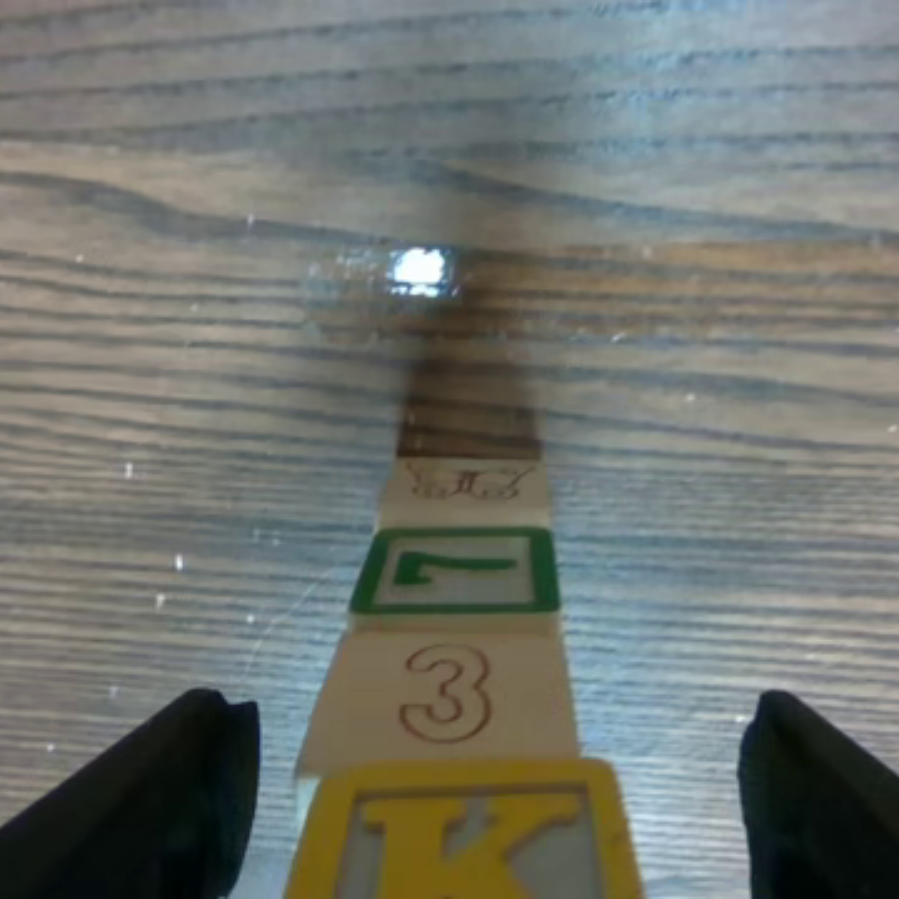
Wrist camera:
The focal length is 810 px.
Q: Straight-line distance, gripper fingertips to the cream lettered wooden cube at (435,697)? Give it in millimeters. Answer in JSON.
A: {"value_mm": 6}
